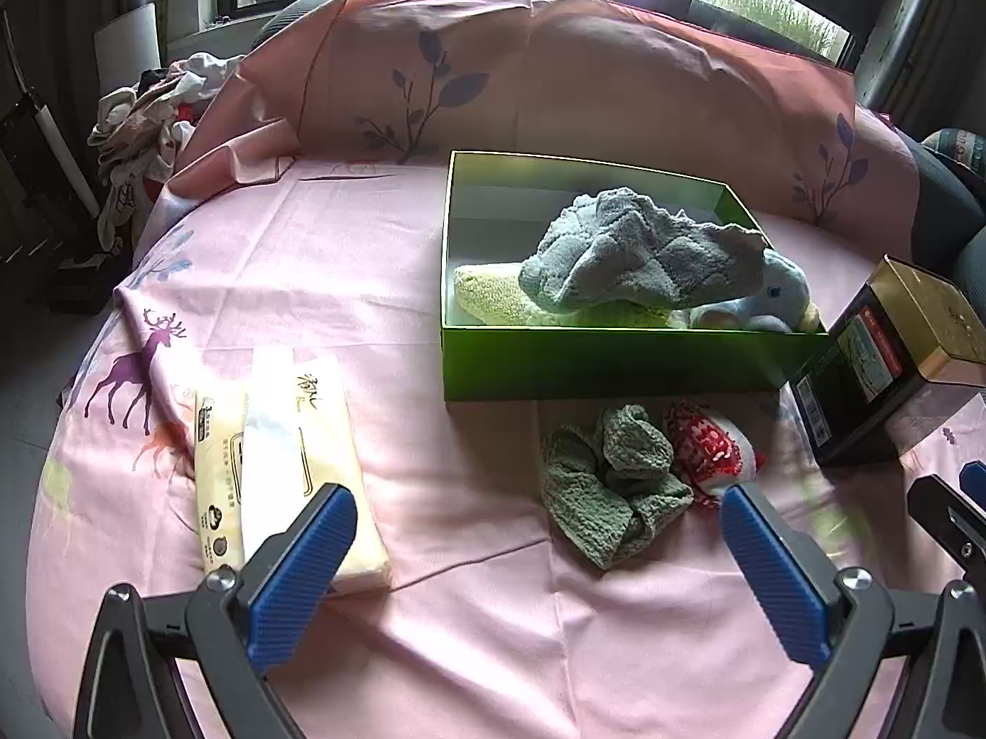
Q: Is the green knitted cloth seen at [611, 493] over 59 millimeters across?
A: yes
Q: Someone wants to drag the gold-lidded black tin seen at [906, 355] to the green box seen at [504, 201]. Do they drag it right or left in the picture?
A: left
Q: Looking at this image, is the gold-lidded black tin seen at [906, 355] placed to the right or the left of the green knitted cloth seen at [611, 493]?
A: right
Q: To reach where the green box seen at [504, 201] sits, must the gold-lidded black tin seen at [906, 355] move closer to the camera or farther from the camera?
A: farther
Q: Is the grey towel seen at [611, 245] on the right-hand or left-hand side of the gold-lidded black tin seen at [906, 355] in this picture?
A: left
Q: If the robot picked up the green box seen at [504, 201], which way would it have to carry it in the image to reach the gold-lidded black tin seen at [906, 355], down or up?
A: down
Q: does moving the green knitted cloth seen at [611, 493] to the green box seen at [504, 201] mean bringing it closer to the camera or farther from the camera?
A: farther
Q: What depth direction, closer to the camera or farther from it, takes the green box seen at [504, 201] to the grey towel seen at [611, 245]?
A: closer
